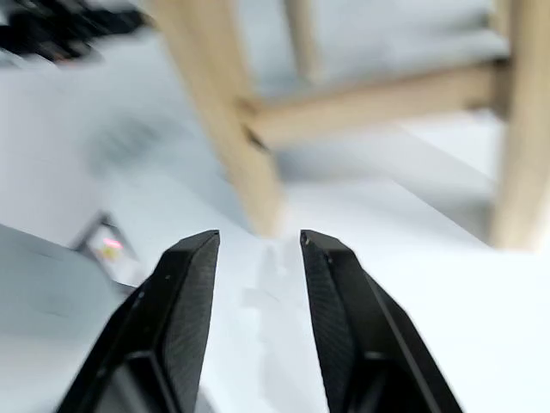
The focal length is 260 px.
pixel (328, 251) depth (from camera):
7.3 centimeters
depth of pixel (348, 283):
6.5 centimeters
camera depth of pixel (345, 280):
6.5 centimeters
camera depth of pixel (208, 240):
8.5 centimeters
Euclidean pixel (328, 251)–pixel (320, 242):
1.0 centimeters
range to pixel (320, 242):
8.3 centimeters
